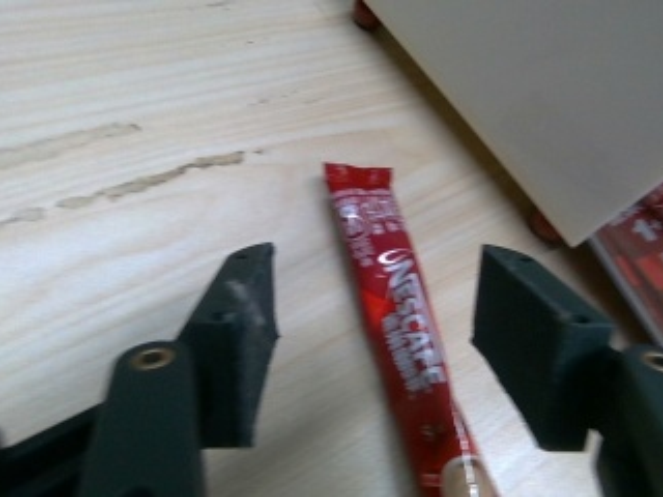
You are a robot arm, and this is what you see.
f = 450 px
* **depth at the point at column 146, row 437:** 2.1 inches
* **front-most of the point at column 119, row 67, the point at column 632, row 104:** the point at column 632, row 104
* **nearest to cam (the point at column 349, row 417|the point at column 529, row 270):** the point at column 529, row 270
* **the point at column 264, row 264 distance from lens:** 3.7 inches
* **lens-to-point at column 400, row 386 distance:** 5.0 inches
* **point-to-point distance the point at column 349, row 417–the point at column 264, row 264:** 2.3 inches
